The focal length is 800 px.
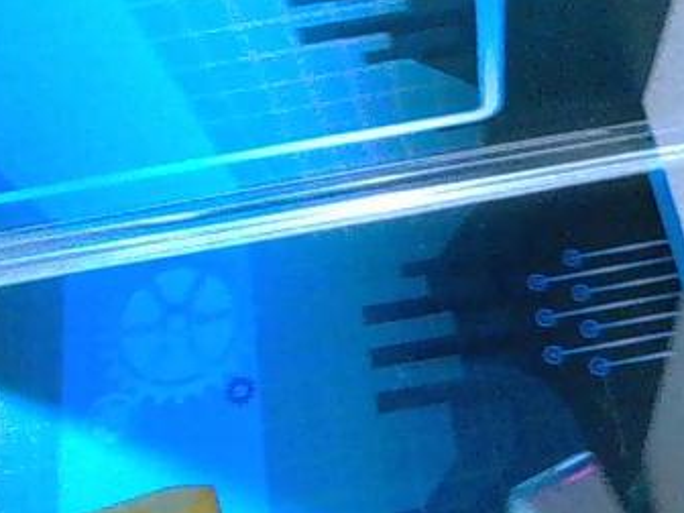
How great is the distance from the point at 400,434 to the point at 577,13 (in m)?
0.397

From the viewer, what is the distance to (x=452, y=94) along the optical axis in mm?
694

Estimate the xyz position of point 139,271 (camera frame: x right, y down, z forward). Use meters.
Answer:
(-0.201, 0.015, 0.838)

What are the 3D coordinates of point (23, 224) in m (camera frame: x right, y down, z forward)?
(-0.314, -0.032, 0.838)

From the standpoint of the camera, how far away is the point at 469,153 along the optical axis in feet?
2.565

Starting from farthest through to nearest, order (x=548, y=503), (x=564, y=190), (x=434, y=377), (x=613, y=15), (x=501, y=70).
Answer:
(x=564, y=190) → (x=434, y=377) → (x=501, y=70) → (x=613, y=15) → (x=548, y=503)

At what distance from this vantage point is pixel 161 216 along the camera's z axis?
827 mm

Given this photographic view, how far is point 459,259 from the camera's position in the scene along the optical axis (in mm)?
782

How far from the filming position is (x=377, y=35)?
61.6 centimetres

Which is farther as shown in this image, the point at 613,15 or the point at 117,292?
the point at 117,292

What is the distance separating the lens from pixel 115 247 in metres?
0.829

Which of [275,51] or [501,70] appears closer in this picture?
[275,51]

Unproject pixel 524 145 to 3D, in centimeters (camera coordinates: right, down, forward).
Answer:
(18.1, -11.0, 77.5)

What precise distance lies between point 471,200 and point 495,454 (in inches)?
9.86

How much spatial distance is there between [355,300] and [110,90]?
0.293m

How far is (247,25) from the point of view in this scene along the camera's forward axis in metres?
0.598

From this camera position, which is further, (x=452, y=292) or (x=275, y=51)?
(x=452, y=292)

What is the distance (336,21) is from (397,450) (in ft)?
1.237

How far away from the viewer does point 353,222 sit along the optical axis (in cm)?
81.4

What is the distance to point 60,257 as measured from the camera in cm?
83.4

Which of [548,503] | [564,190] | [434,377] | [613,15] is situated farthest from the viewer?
[564,190]

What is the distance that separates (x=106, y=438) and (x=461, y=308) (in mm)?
352

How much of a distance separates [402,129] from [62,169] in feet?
1.017
